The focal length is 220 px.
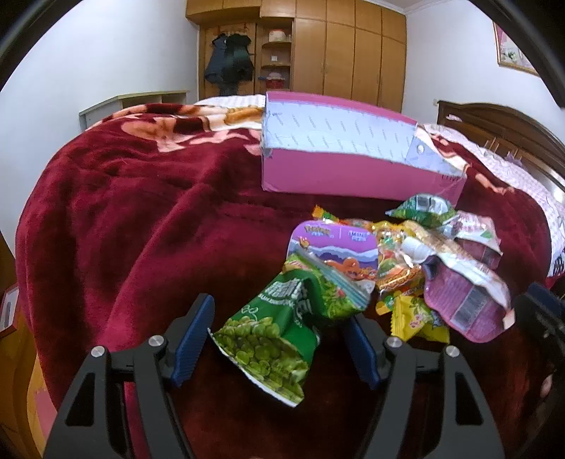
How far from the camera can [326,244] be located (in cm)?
13.2

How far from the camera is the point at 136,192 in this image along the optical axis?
0.572ft

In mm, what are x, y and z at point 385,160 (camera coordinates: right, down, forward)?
(113, -81, 185)

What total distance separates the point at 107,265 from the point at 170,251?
0.07 m

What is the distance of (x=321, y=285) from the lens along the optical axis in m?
0.10

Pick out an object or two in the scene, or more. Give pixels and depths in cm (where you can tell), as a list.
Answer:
- green pea bag (279, 332): 8.0 cm
- soft red blanket (148, 219): 16.5 cm
- yellow packet (417, 323): 9.6 cm
- pink pouch (466, 304)

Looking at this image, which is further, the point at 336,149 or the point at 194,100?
the point at 194,100

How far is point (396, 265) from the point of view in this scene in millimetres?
135

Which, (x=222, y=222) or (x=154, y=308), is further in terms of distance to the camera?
(x=222, y=222)

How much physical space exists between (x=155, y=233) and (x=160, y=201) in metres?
0.05

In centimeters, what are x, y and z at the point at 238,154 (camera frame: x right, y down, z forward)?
(-4.4, -11.3, 26.0)

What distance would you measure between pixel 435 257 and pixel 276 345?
98mm

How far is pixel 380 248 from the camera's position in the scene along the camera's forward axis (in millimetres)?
154

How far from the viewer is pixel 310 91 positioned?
2283 mm

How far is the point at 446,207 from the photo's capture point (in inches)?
6.22

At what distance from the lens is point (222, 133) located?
13.79 inches

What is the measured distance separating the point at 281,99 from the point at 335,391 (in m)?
0.35

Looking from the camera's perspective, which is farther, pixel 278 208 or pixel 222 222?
pixel 278 208
